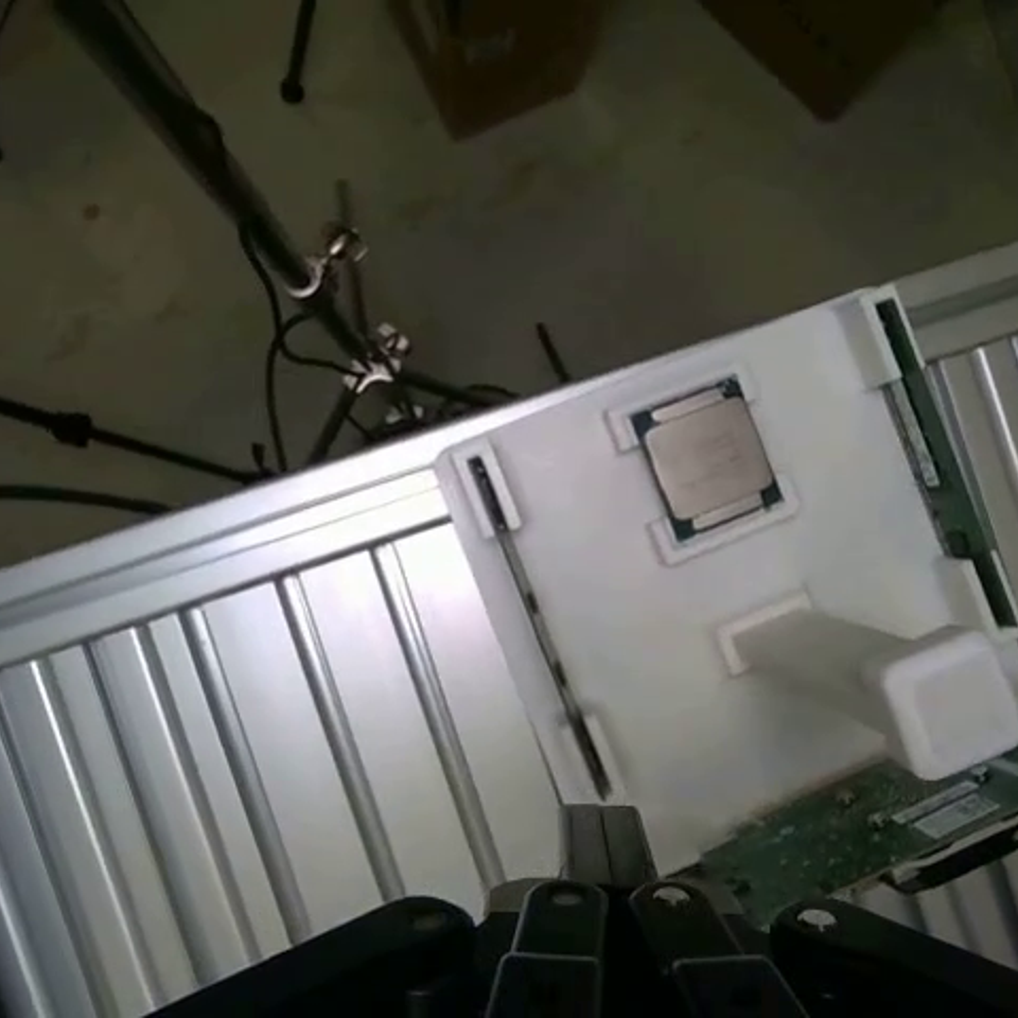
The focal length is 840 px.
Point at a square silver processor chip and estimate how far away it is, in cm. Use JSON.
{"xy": [703, 444], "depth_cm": 32.0}
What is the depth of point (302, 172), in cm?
117.3
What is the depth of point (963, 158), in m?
1.225
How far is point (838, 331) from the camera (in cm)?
33.4
